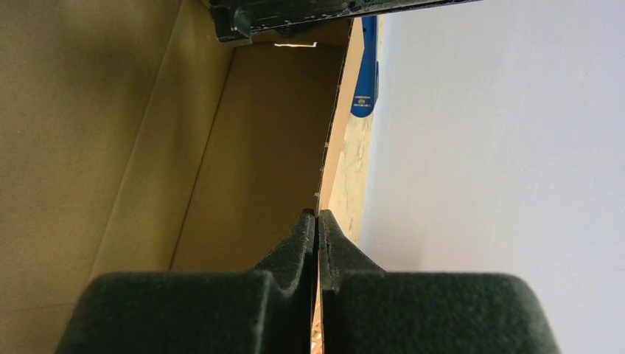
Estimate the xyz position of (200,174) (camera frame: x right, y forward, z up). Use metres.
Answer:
(-0.076, 0.207, 0.005)

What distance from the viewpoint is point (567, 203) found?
1.703ft

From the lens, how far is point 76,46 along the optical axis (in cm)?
13.2

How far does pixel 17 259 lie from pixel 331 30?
0.585ft

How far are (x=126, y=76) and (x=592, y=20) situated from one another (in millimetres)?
614

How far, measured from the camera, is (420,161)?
0.598 metres

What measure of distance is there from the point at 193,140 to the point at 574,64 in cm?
56.8

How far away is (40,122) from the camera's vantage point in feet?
0.406

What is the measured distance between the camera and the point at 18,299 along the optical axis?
0.128 m

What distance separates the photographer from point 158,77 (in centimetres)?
17.1

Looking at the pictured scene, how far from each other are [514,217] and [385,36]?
394mm

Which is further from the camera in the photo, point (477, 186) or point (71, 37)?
point (477, 186)

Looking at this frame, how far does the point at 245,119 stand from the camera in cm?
20.6

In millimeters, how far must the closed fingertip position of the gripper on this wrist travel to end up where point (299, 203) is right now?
38

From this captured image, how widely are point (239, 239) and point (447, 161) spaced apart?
483 millimetres

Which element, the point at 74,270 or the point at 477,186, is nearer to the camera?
the point at 74,270

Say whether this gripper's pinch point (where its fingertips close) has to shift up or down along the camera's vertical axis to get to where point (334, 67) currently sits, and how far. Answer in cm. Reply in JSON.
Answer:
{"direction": "up", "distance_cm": 8.4}

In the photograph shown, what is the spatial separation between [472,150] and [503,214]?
126 mm

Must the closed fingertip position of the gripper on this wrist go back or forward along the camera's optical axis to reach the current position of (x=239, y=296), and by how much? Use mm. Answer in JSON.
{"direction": "back", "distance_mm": 117}

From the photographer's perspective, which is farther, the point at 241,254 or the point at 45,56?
the point at 241,254

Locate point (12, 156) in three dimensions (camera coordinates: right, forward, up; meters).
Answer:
(-0.114, 0.118, 0.010)

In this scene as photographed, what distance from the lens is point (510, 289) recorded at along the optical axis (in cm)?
3.3

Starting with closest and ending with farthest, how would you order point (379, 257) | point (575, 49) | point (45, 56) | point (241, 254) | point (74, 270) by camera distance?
point (45, 56) < point (74, 270) < point (241, 254) < point (575, 49) < point (379, 257)

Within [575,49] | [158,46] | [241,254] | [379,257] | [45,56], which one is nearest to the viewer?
[45,56]

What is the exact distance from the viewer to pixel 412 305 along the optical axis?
3.2 centimetres

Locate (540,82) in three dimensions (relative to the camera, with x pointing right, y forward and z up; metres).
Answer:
(0.353, 0.503, 0.159)

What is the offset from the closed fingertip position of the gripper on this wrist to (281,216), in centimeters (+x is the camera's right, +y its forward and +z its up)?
(-2.0, 3.9, -0.5)
